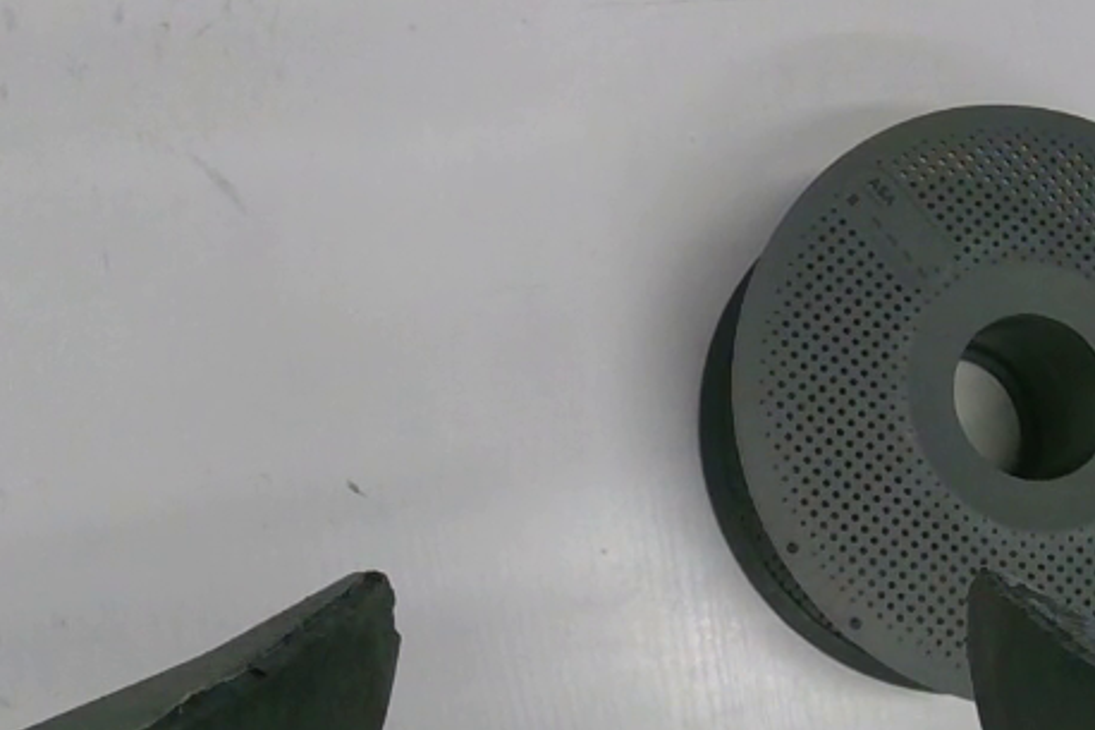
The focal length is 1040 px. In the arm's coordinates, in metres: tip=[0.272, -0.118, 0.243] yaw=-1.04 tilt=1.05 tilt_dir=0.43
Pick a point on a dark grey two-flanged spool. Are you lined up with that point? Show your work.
Dark grey two-flanged spool: at (998, 216)
Spot straight below the gripper: (584, 624)
Offset right in the picture ~ 0.130 m
Offset up in the picture ~ 0.132 m
Picture right, in the arm's axes = (cos(yaw), sin(yaw)) = (cos(-1.04), sin(-1.04)) = (0.506, -0.862)
Picture up, in the arm's axes = (-sin(yaw), cos(yaw)) = (0.862, 0.506)
Move = offset right * picture right + offset up * picture up = 0.130 * (0.506, -0.862) + 0.132 * (0.862, 0.506) = (0.180, -0.045) m
Target = tip + move = (0.272, -0.118) + (0.180, -0.045) = (0.452, -0.163) m
Length of the move = sqrt(0.180**2 + (-0.045)**2) = 0.186 m
Lined up (within 0.02 m)? 0.186 >= 0.02, so no
